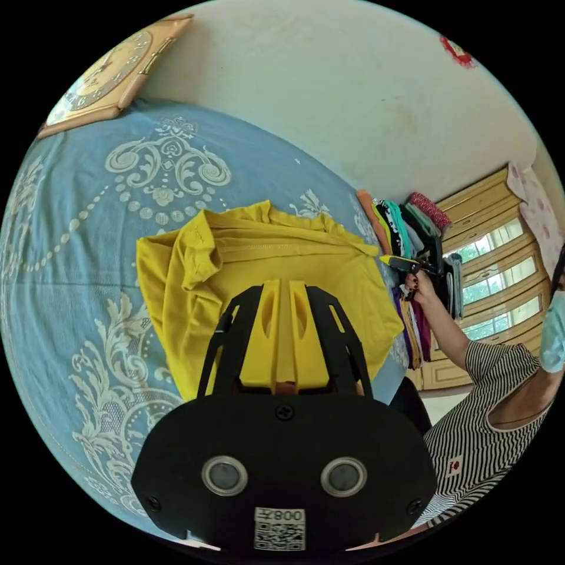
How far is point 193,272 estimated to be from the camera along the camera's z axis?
0.166m

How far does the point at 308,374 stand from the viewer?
6.4 cm

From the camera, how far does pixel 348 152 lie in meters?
0.607

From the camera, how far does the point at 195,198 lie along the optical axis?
0.729ft

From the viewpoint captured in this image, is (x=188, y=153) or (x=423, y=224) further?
(x=423, y=224)

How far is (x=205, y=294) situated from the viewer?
175mm

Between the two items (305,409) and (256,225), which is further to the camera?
(256,225)

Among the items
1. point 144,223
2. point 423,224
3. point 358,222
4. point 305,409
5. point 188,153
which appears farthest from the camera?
point 423,224

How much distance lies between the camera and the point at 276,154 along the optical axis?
0.412 meters

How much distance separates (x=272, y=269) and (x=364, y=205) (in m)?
0.796

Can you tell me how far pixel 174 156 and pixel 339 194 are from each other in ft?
2.056

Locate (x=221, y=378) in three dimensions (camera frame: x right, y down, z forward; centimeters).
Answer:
(-2.7, 3.8, 6.1)

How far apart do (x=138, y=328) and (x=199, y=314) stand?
74 mm

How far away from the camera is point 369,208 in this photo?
75.9 centimetres

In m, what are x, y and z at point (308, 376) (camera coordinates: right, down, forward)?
(0.010, 0.037, 0.063)

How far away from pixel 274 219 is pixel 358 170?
2.609ft

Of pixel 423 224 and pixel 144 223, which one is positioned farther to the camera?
pixel 423 224

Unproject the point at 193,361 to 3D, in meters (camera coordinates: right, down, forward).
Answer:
(-0.092, 0.075, 0.143)

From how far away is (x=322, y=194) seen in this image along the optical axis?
1.679ft

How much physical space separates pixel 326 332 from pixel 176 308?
153 mm

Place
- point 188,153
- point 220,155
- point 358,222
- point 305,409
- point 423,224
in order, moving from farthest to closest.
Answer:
point 423,224 → point 358,222 → point 220,155 → point 188,153 → point 305,409

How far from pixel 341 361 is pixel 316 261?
0.298m

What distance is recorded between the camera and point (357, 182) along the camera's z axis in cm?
83.1
